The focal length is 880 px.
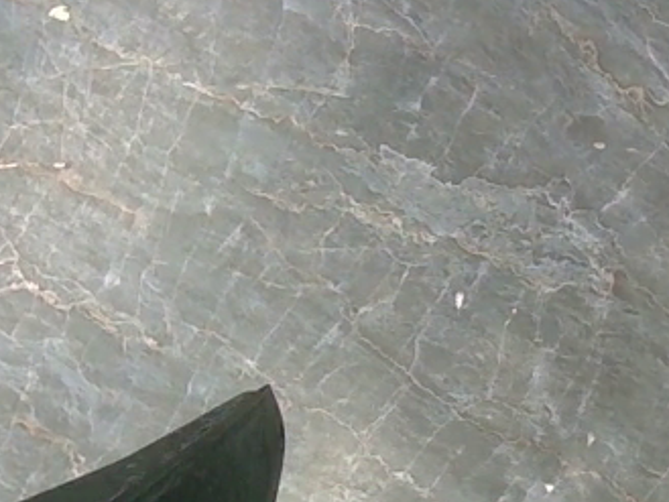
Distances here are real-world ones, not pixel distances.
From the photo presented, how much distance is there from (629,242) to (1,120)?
0.218 m

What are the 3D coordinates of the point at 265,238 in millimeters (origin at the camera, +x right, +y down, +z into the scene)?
(-22, -4, 321)

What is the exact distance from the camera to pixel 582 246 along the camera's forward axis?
0.310m

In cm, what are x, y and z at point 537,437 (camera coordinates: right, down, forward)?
(7.6, 7.0, 31.8)

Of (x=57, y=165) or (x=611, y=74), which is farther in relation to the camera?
(x=57, y=165)

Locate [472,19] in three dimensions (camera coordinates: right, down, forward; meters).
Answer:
(0.049, -0.080, 0.307)

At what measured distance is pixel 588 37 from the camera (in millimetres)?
304

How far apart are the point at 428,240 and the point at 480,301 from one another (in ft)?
0.096

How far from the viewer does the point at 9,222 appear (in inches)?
12.92

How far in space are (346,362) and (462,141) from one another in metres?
0.089

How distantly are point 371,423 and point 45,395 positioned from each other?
0.112 m

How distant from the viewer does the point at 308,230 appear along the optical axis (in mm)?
319

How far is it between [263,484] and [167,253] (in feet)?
0.619

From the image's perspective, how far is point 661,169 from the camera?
1.001 ft

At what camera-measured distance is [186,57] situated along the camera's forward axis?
0.318 meters

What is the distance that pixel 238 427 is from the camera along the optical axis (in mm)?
132

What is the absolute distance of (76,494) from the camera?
10.5 cm

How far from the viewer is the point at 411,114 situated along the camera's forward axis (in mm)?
312

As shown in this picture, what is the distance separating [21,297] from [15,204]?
1.25 inches
